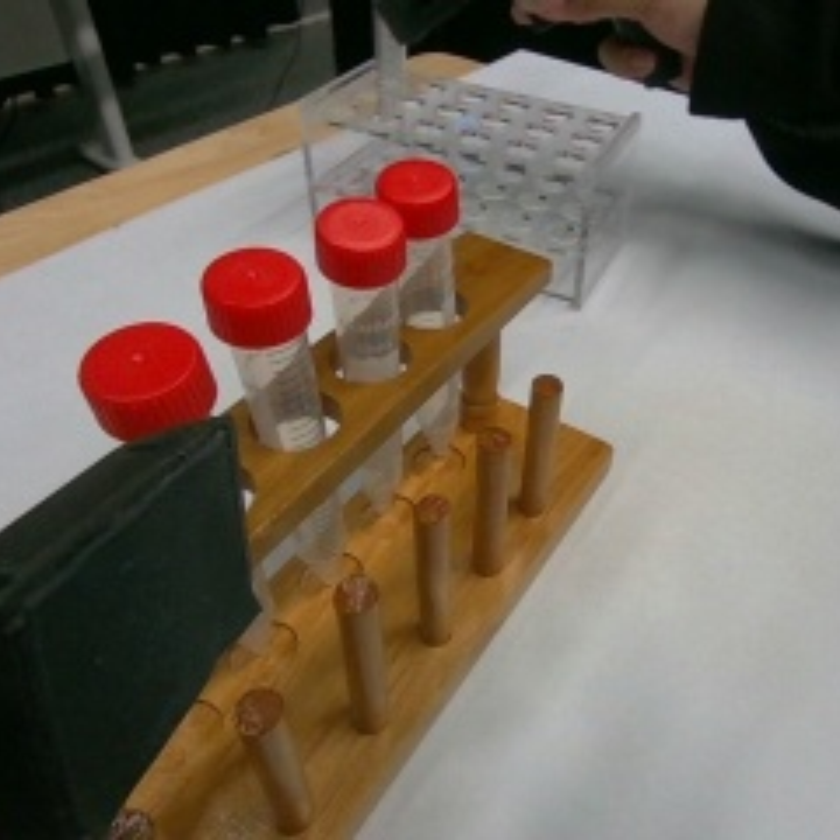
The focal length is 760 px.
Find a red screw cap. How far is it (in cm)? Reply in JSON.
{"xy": [362, 229], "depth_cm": 17.1}
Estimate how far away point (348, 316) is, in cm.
18.3
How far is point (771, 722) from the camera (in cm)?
23.0
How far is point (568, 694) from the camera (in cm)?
23.3
